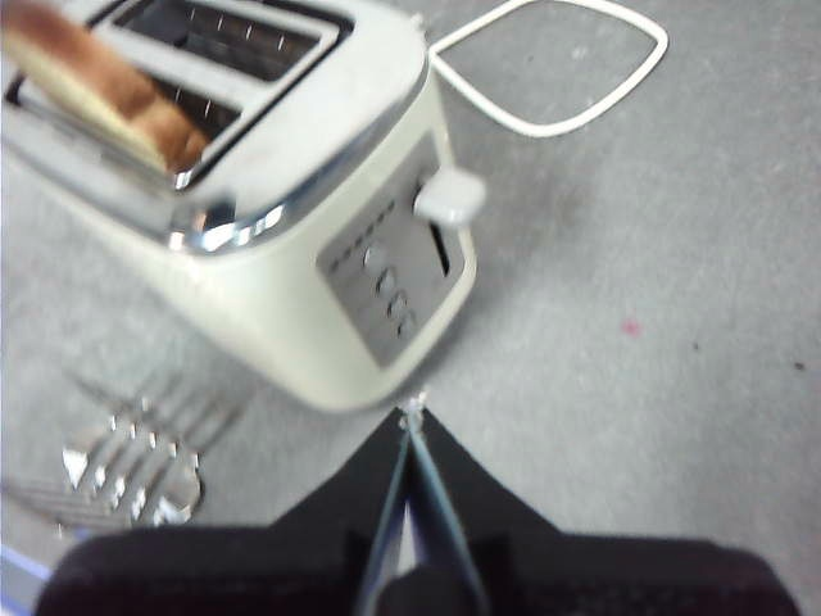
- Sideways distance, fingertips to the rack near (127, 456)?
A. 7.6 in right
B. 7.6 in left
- B. 7.6 in left
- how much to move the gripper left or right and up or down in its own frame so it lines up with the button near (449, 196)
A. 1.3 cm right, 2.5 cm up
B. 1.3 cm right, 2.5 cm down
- A. 1.3 cm right, 2.5 cm up
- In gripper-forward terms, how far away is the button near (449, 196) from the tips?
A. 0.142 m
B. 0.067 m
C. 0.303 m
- A. 0.142 m
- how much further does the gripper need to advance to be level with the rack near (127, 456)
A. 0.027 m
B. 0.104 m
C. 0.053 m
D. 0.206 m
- D. 0.206 m
